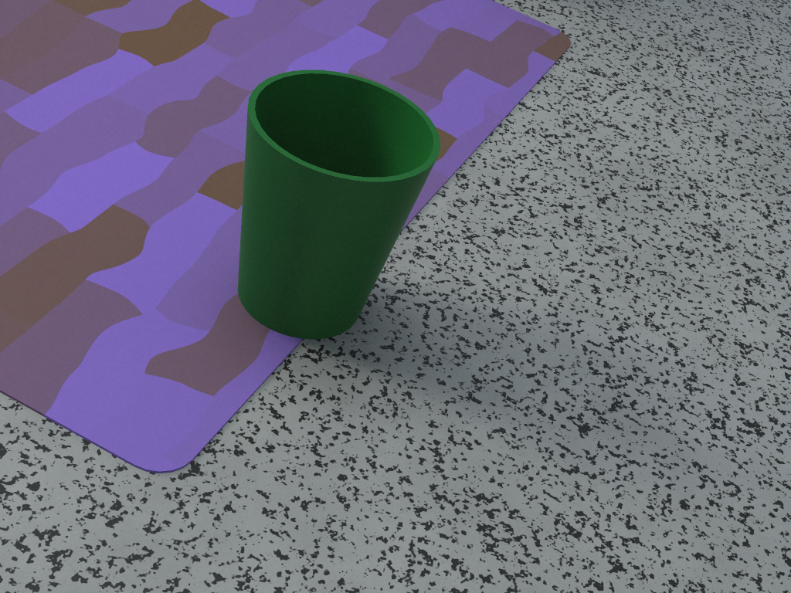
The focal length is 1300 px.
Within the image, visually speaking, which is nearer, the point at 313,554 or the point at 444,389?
the point at 313,554

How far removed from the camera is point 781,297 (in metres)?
0.700

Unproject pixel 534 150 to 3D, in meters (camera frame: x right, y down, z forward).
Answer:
(0.080, -0.084, 0.754)

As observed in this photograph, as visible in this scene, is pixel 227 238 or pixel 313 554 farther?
pixel 227 238

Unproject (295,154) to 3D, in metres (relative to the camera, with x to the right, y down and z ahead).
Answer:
(-0.045, -0.063, 0.584)

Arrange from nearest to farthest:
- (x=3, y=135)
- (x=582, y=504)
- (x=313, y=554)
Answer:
(x=313, y=554), (x=582, y=504), (x=3, y=135)

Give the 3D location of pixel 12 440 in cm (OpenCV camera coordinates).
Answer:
(-14.5, 5.4, 49.3)

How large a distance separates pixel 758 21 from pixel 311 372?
1.884 ft

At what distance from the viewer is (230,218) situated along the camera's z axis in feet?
2.069

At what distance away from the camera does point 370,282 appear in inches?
22.38

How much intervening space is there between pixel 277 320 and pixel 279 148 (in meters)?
0.090

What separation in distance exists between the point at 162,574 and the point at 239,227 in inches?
8.28

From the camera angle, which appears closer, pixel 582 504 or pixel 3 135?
pixel 582 504

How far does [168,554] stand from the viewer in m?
0.471

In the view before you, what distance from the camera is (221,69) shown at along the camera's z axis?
734mm

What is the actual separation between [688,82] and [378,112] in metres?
0.367

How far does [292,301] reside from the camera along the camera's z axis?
56.0 cm

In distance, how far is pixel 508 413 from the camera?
574 mm

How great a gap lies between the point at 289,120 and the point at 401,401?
0.133m

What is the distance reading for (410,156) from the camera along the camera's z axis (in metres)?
0.566

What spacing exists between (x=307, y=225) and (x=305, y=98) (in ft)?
0.234

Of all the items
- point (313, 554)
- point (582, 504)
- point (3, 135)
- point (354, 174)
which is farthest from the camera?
point (3, 135)

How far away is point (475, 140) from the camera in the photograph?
744mm
